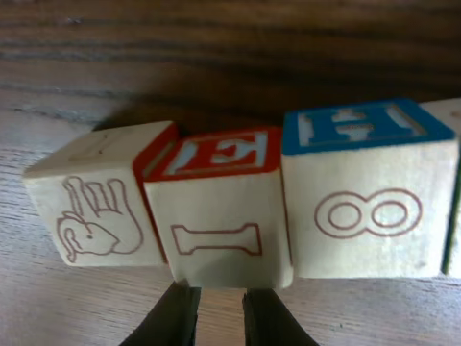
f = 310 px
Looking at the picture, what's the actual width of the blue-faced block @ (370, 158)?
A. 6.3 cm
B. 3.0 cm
B. 3.0 cm
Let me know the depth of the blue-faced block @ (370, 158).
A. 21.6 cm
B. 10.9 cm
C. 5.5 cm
C. 5.5 cm
